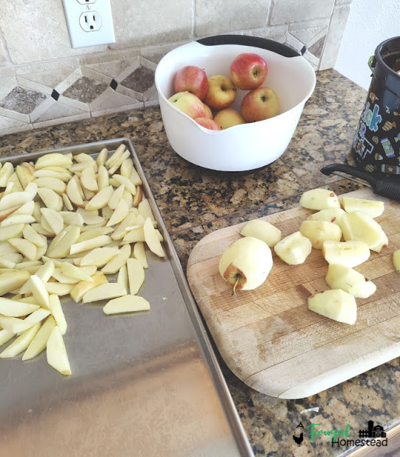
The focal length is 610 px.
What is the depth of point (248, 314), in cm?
84.7
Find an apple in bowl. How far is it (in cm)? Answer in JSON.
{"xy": [188, 104], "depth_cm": 99.5}
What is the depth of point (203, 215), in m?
1.006
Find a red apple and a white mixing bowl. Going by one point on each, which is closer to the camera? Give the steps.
Red apple: pixel (260, 105), depth ≈ 105.4 cm
White mixing bowl: pixel (239, 136), depth ≈ 93.8 cm
Depths: 93.8 < 105.4
Closer to the camera: white mixing bowl
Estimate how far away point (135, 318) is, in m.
0.875
